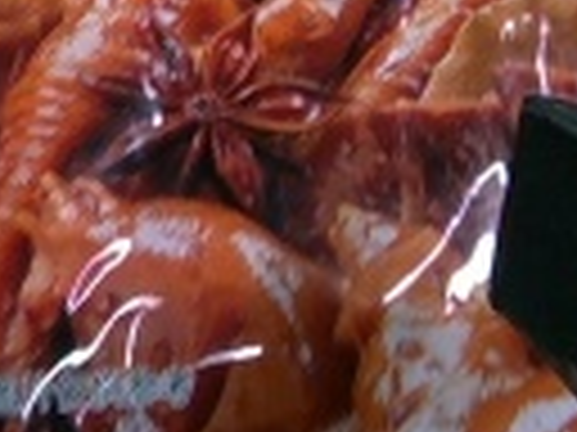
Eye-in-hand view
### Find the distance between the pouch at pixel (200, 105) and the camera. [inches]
about 5.1 in

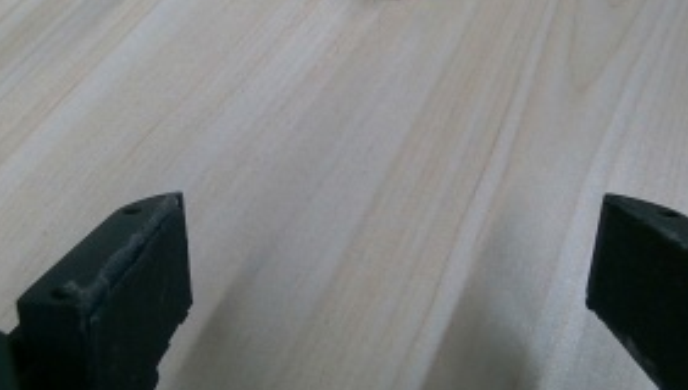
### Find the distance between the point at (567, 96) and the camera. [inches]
about 6.0 in

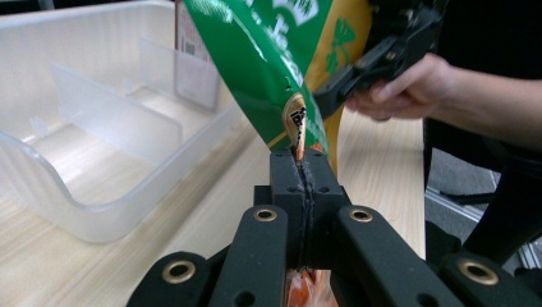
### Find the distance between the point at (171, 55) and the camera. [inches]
about 11.8 in

